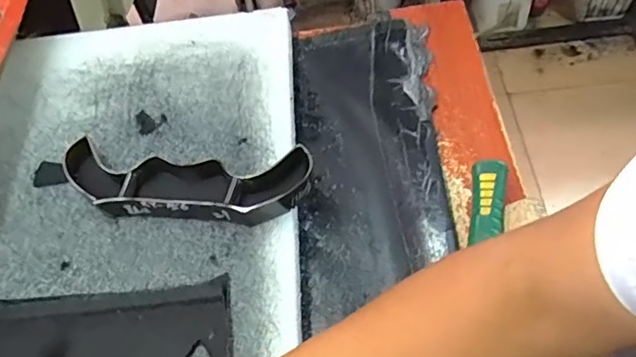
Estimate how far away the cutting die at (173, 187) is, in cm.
53.1
